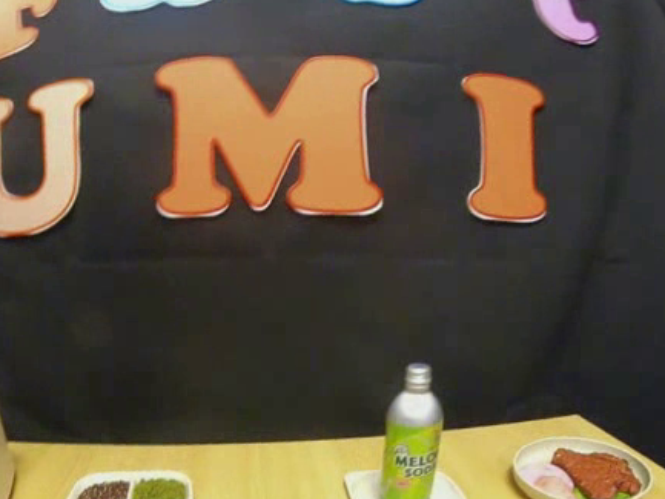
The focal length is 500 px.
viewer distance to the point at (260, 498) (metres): 0.53
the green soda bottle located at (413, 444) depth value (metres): 0.48
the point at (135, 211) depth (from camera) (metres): 0.77
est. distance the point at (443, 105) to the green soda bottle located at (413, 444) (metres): 0.63
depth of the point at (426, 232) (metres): 0.82
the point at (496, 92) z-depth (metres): 0.83
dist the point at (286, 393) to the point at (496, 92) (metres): 0.71
